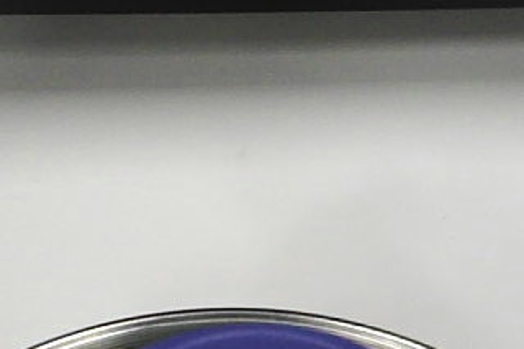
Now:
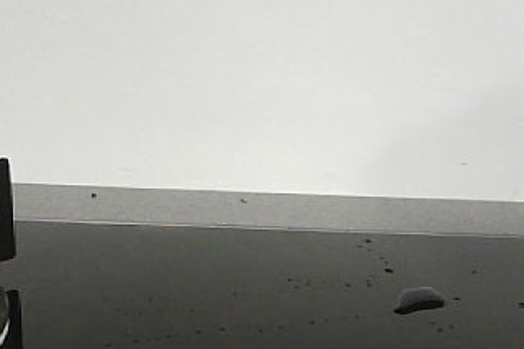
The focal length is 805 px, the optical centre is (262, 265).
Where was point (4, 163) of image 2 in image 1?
out of view
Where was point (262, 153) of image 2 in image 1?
out of view
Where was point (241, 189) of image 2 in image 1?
out of view
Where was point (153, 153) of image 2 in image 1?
out of view
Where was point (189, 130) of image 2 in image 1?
out of view
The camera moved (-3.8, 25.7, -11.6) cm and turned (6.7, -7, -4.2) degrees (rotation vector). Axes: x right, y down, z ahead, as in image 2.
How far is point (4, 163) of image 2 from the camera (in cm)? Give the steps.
In image 1: out of view, so can't triangulate
Estimated depth ≈ 38.2 cm
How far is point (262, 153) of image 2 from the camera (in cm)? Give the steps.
In image 1: out of view, so can't triangulate
Estimated depth ≈ 56.4 cm
